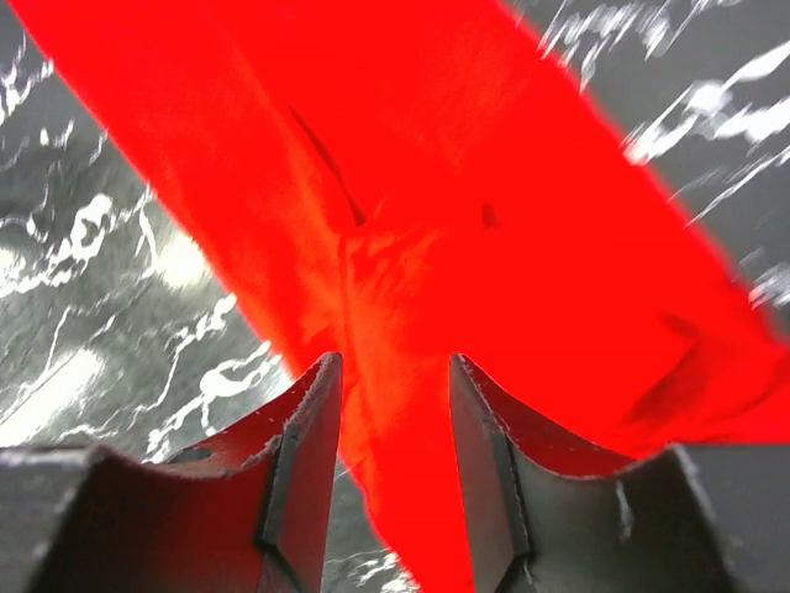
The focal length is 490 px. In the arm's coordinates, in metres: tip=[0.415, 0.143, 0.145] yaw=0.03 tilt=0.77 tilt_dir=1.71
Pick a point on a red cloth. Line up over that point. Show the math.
Red cloth: at (407, 197)
Spot straight below the gripper: (422, 314)
Error right in the picture ≈ -0.008 m
Error up in the picture ≈ 0.065 m
Picture right, in the arm's axes = (cos(yaw), sin(yaw)) = (cos(0.03), sin(0.03)) = (1.000, 0.030)
Picture up, in the arm's axes = (-sin(yaw), cos(yaw)) = (-0.030, 1.000)
Move = error right · picture right + error up · picture up = -0.008 · (1.000, 0.030) + 0.065 · (-0.030, 1.000) = (-0.010, 0.065) m
Goal = tip + move = (0.415, 0.143) + (-0.010, 0.065) = (0.405, 0.208) m
Length of the move = √((-0.010)² + 0.065²) = 0.066 m
Lined up before the move (within 0.02 m)? 0.066 ≥ 0.02, so no
